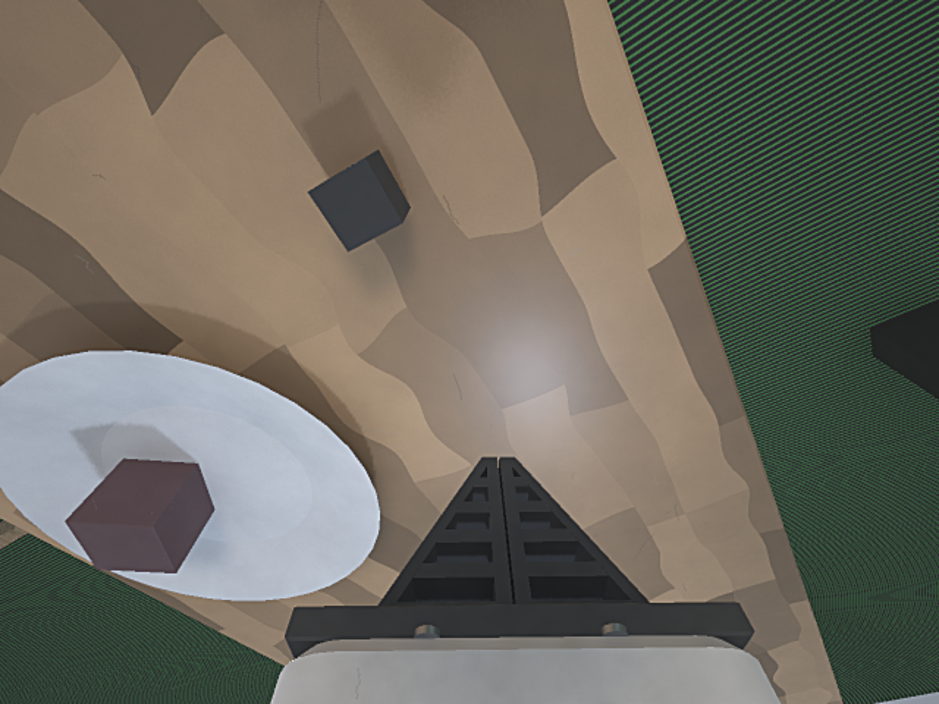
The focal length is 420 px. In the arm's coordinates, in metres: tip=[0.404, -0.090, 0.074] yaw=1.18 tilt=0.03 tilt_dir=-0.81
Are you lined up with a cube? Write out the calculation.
Cube: at (361, 201)
Going straight down, the gripper lands at: (485, 301)
Gap right in the picture ≈ -0.052 m
Gap up in the picture ≈ 0.059 m
Picture right, in the arm's axes = (cos(yaw), sin(yaw)) = (cos(1.18), sin(1.18)) = (0.381, 0.925)
Picture up, in the arm's axes = (-sin(yaw), cos(yaw)) = (-0.925, 0.381)
Move = gap right × picture right + gap up × picture up = -0.052 × (0.381, 0.925) + 0.059 × (-0.925, 0.381) = (-0.074, -0.026) m
Target = tip + move = (0.404, -0.090) + (-0.074, -0.026) = (0.330, -0.116) m
Length of the move = √((-0.074)² + (-0.026)²) = 0.078 m
Lined up (within 0.02 m)? 0.078 ≥ 0.02, so no
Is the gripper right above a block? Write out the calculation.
Block: at (143, 517)
Going straight down, the gripper lands at: (485, 301)
Gap right in the picture ≈ -0.202 m
Gap up in the picture ≈ -0.118 m
Picture right, in the arm's axes = (cos(yaw), sin(yaw)) = (cos(1.18), sin(1.18)) = (0.381, 0.925)
Picture up, in the arm's axes = (-sin(yaw), cos(yaw)) = (-0.925, 0.381)
Move = gap right × picture right + gap up × picture up = -0.202 × (0.381, 0.925) + (-0.118) × (-0.925, 0.381) = (0.032, -0.232) m
Target = tip + move = (0.404, -0.090) + (0.032, -0.232) = (0.436, -0.322) m
Length of the move = √(0.032² + (-0.232)²) = 0.234 m
Lined up (within 0.02 m)? 0.234 ≥ 0.02, so no
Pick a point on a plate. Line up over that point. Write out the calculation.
Plate: at (212, 421)
Going straight down, the gripper lands at: (485, 301)
Gap right in the picture ≈ -0.172 m
Gap up in the picture ≈ -0.082 m
Picture right, in the arm's axes = (cos(yaw), sin(yaw)) = (cos(1.18), sin(1.18)) = (0.381, 0.925)
Picture up, in the arm's axes = (-sin(yaw), cos(yaw)) = (-0.925, 0.381)
Move = gap right × picture right + gap up × picture up = -0.172 × (0.381, 0.925) + (-0.082) × (-0.925, 0.381) = (0.010, -0.190) m
Target = tip + move = (0.404, -0.090) + (0.010, -0.190) = (0.414, -0.280) m
Length of the move = √(0.010² + (-0.190)²) = 0.190 m
Lined up already (within 0.02 m)? 0.190 ≥ 0.02, so no
